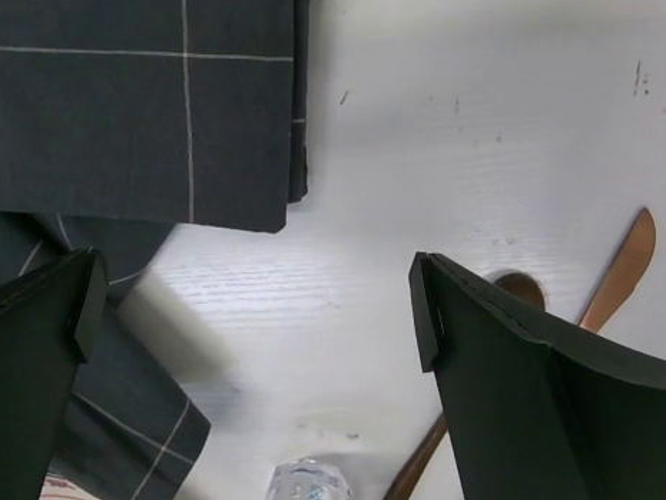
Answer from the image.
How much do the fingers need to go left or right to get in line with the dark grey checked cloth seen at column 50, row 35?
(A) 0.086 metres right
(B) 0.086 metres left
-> (B) 0.086 metres left
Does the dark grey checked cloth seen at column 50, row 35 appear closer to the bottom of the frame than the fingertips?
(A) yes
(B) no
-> (B) no
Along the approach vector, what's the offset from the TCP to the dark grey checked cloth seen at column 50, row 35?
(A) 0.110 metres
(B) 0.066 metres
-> (A) 0.110 metres
